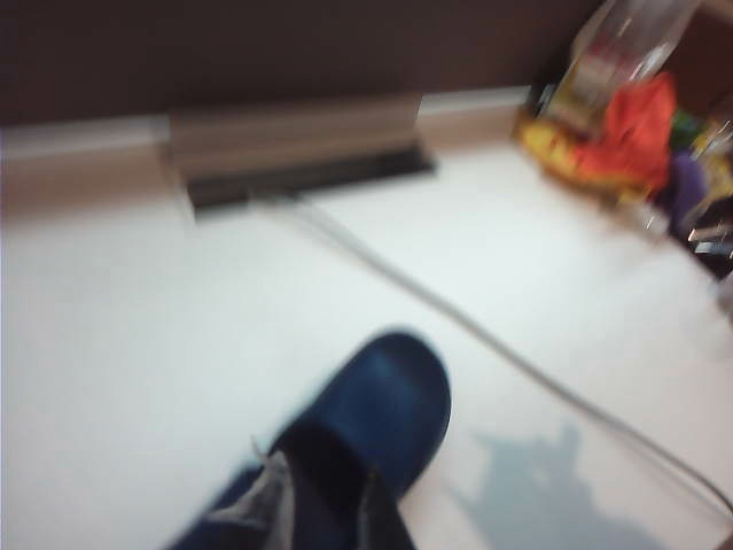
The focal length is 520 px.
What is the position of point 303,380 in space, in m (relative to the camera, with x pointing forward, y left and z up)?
(0.536, 0.065, -0.109)

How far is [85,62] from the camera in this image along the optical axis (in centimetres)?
55.4

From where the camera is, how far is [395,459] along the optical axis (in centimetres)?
40.8

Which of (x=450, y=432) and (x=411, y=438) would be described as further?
(x=450, y=432)

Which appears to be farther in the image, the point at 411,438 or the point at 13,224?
the point at 13,224

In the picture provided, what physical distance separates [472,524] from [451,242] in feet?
1.171

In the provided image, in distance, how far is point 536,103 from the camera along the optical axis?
0.937 m

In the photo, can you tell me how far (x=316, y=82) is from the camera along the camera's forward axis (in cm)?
71.0

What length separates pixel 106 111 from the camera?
61.2 cm

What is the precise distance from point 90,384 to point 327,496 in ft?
0.789

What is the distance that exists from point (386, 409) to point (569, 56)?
2.486ft

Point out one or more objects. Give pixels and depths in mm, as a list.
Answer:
- slipper (390, 396): 426 mm

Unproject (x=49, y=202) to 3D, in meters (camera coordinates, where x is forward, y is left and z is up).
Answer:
(0.579, 0.346, 0.079)

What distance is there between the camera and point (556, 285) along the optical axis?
2.363 ft

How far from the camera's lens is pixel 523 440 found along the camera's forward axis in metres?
0.562

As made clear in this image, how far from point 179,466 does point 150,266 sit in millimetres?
217

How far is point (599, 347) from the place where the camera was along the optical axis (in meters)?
0.672

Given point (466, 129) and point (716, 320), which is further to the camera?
point (466, 129)
